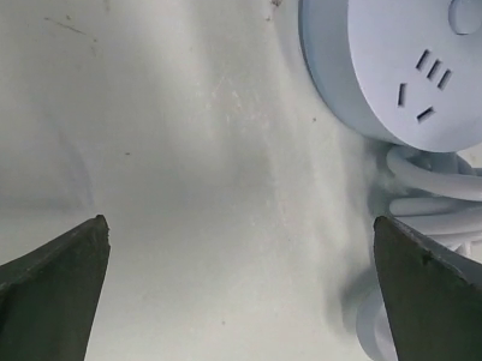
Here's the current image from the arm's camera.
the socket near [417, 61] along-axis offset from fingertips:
0.053 m.
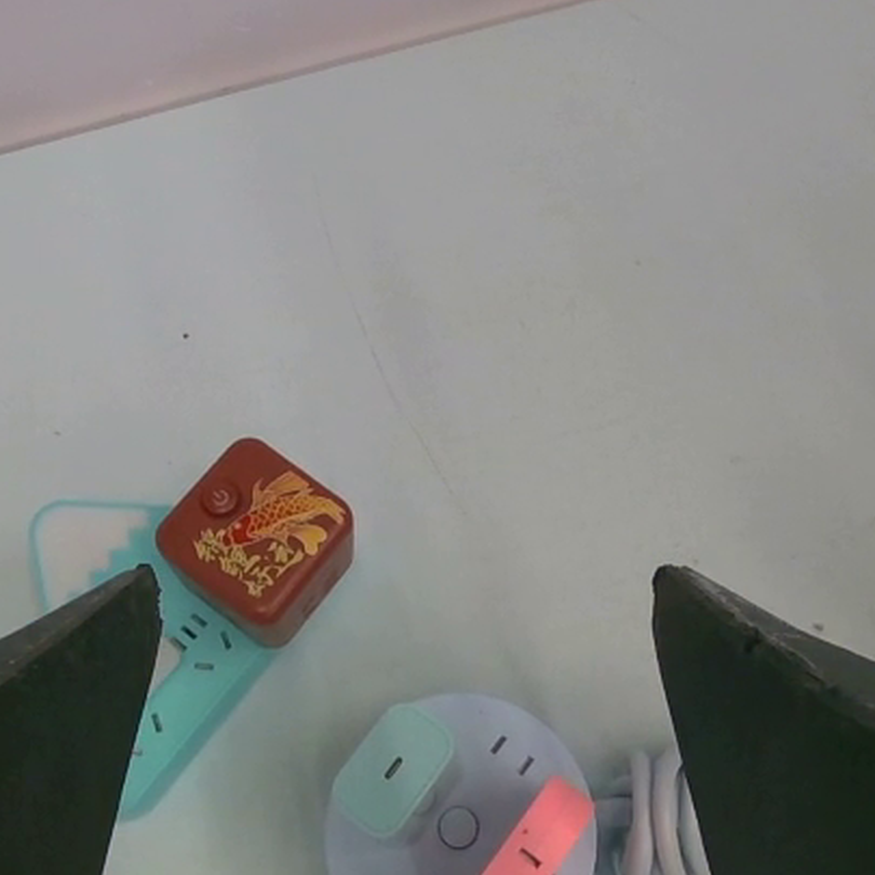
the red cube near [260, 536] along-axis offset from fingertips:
0.099 m.
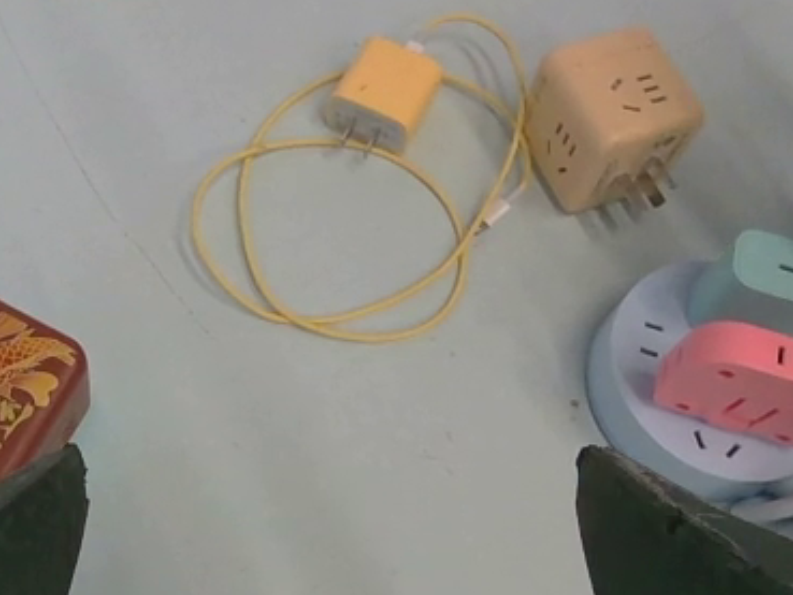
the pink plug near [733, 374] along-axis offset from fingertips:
0.101 m.
